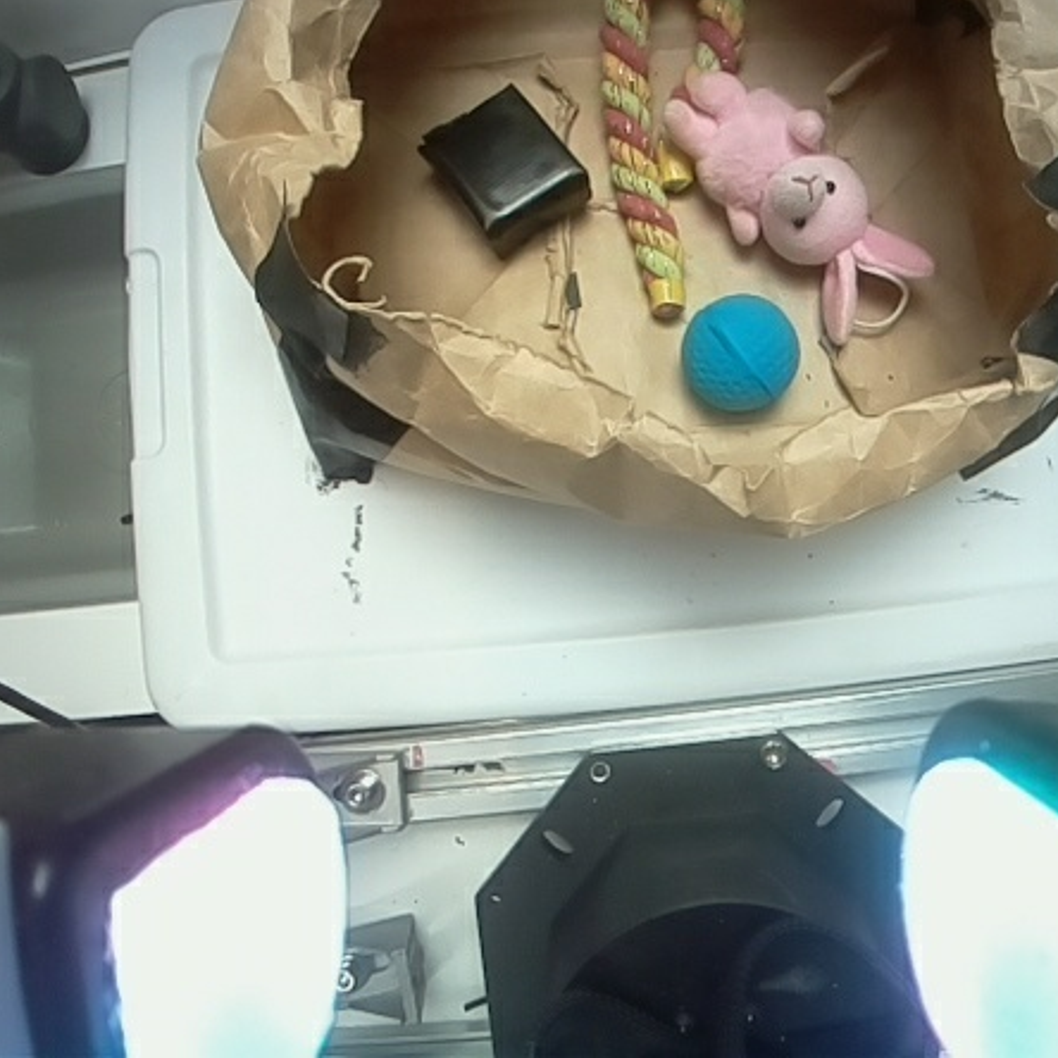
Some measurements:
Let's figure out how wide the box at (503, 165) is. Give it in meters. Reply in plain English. Width-wise, the box at (503, 165) comes in at 0.040 m.
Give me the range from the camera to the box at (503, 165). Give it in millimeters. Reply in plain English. The estimated depth of the box at (503, 165) from the camera is 273 mm.
